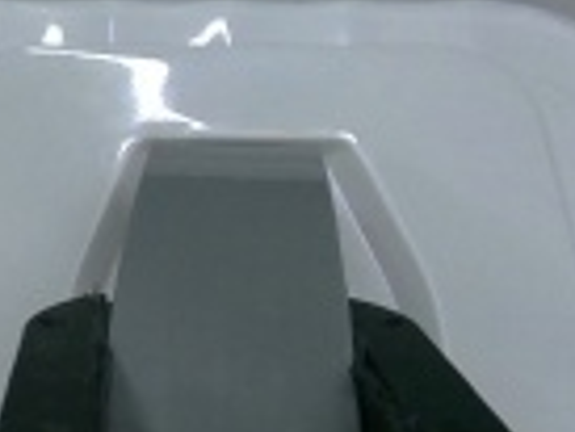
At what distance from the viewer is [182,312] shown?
9.5cm

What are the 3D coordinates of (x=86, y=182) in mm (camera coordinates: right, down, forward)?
(-34, -6, 151)

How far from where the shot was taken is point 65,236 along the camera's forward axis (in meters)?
0.143

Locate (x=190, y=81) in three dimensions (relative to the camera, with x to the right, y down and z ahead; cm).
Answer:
(-1.8, -2.4, 16.6)

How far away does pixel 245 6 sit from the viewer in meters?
0.175

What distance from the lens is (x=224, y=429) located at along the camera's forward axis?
3.40 inches

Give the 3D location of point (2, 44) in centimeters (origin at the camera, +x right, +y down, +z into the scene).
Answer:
(-5.2, -3.2, 16.5)

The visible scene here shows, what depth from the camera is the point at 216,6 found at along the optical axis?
17.4cm

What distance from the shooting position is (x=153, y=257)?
103 millimetres

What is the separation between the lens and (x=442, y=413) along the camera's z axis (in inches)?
3.21

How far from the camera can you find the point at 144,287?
0.097 m

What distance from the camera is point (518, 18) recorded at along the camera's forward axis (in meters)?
0.181
